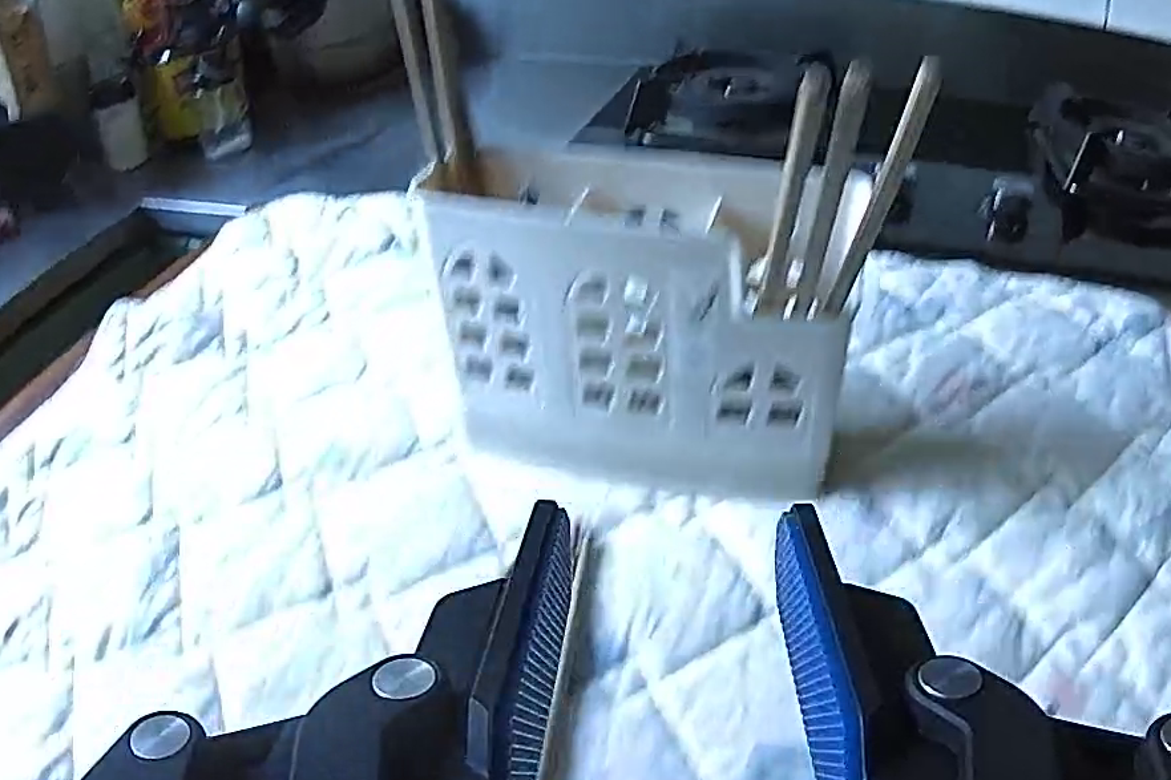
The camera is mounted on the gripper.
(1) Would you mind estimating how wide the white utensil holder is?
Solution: 18.2 cm
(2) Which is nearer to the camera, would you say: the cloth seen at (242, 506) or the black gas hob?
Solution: The cloth
